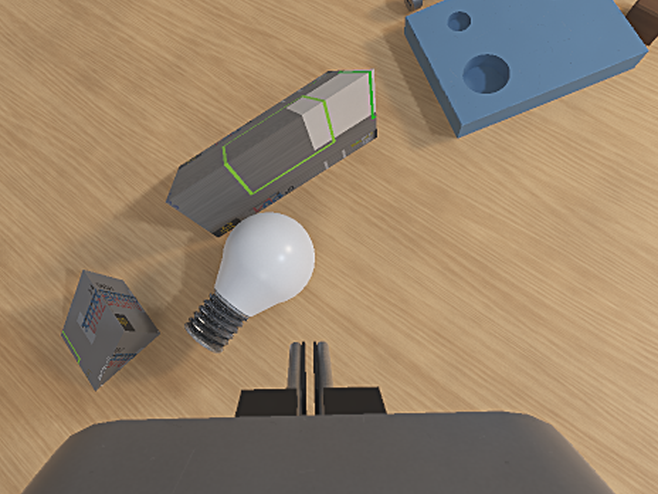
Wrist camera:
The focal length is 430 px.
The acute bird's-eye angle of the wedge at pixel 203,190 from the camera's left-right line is 31°.
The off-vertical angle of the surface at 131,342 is 0°.
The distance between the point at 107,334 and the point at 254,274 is 95 millimetres.
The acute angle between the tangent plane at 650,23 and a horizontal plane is 89°.
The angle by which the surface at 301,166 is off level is 90°.
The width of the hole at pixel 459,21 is 14 millimetres.
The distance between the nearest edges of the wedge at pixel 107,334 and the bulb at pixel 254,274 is 29 millimetres.
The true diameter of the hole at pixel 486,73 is 26 millimetres.
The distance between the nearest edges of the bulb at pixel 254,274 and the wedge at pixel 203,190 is 12 millimetres.
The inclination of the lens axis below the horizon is 75°.
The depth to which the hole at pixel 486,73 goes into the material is 11 millimetres.
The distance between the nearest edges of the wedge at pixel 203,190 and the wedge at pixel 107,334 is 64 millimetres.
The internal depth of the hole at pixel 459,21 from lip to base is 6 millimetres.
